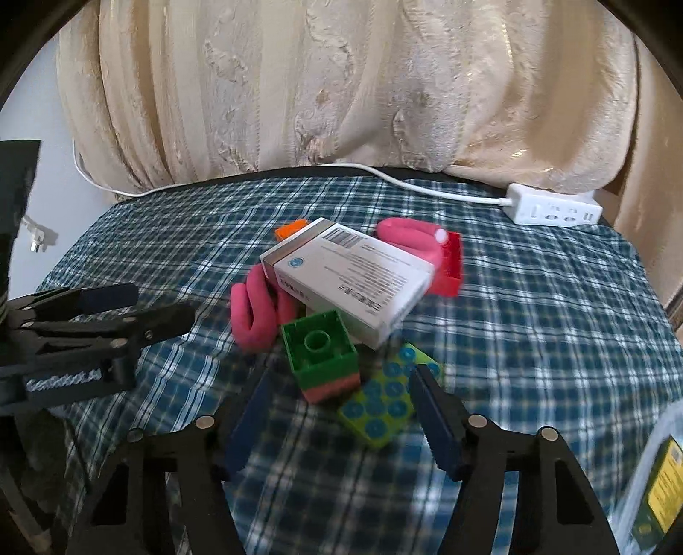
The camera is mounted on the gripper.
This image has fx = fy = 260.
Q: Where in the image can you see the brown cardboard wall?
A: Can't see any brown cardboard wall
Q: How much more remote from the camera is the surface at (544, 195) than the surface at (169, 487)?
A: About 12.6 centimeters
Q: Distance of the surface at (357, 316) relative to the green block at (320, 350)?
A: About 2.7 centimeters
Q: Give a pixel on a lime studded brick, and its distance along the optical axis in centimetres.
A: (386, 404), 12.9 centimeters
